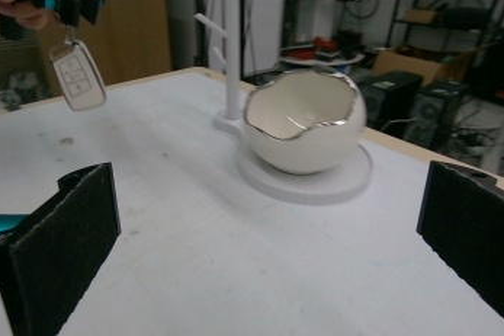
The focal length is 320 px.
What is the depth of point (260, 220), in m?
0.32
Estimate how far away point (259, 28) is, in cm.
217.8
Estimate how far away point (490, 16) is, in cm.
217.4
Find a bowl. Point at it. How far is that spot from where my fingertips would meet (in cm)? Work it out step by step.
Where the fingertips would meet: at (258, 179), depth ≈ 11.2 cm
Bowl: at (305, 111), depth ≈ 39.9 cm
Forward = object depth - fingertip depth = 39.9 - 11.2 = 28.7 cm
Right of the fingertips ≈ 8.3 cm
Down from the fingertips ≈ -6.9 cm
Total distance = √(forward² + right² + down²) = √(28.7² + 8.3² + (-6.9)²) = 30.7 cm
